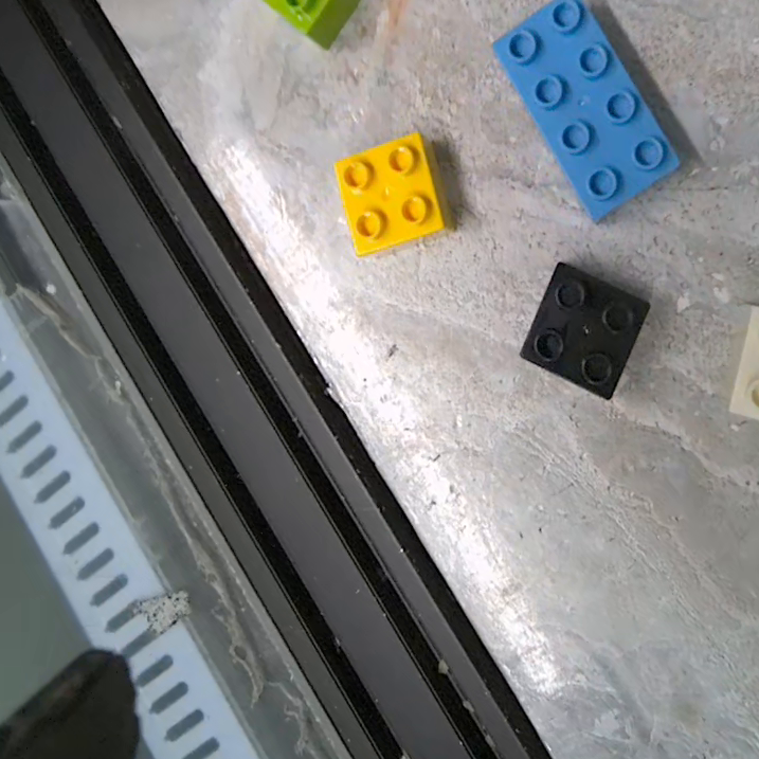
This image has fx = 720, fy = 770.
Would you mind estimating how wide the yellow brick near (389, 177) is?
3.1 cm.
